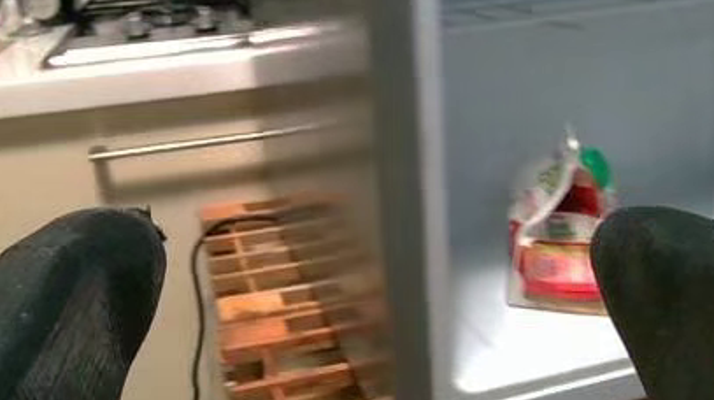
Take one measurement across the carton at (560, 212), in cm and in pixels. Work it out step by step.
True size ~ 12.0 cm
Endpoints: (553, 311), (566, 130)
Size in pixels = sqrt((566 - 553)**2 + (311 - 130)**2) = 181 px
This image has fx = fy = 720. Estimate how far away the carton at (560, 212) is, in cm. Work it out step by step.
Depth = focal length * true size / size in pixels = 720 * 12.0 / 181 = 47.7 cm
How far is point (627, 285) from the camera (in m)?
0.094
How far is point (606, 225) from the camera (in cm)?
10.0
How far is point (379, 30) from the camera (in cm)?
33.0
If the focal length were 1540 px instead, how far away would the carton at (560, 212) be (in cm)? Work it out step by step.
Depth = focal length * true size / size in pixels = 1540 * 12.0 / 181 = 102.1 cm
